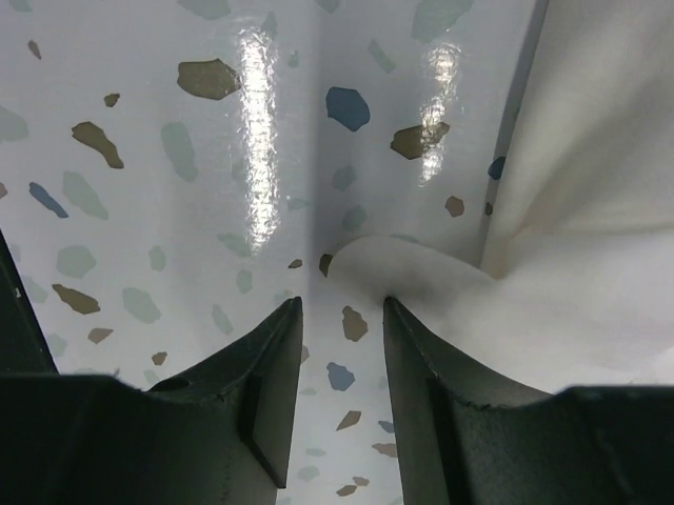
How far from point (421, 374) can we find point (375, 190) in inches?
3.21

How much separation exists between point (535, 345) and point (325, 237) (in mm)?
83

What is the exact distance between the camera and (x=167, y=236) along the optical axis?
0.161 meters

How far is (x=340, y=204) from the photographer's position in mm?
152

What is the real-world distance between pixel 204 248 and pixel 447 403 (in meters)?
0.126

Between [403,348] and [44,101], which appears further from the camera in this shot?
[44,101]

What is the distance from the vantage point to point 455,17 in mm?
121

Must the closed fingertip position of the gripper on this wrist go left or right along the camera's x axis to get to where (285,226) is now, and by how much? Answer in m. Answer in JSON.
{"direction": "left", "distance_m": 0.021}

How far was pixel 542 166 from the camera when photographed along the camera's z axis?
136 millimetres

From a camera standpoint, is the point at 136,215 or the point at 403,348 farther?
the point at 136,215

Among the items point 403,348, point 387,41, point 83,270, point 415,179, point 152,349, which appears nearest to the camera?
point 403,348

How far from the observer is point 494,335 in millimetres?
140

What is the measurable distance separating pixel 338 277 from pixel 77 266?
4.26 inches

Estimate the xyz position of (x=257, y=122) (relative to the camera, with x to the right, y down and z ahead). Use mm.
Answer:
(-30, -46, 139)

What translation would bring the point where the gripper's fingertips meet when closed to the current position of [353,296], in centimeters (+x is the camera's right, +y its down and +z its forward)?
(0.5, -0.3, 2.3)

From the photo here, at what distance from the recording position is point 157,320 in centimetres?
18.2

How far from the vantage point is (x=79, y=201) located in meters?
0.155

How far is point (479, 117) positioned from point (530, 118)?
0.053ft

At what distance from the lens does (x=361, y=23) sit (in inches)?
4.84

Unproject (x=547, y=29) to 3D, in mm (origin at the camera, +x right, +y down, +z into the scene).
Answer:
(60, -68, 122)

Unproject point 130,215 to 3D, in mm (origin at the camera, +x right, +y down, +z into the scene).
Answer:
(-82, -17, 157)

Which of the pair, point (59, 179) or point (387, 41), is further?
point (59, 179)

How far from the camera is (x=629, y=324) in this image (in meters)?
0.120

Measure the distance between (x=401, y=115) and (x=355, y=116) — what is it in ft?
0.050

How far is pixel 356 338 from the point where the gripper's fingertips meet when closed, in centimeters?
3.9

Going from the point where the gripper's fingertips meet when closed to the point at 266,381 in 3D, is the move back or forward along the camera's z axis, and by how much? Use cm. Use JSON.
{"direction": "back", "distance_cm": 6.7}

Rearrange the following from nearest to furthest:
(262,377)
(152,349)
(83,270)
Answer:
1. (262,377)
2. (83,270)
3. (152,349)
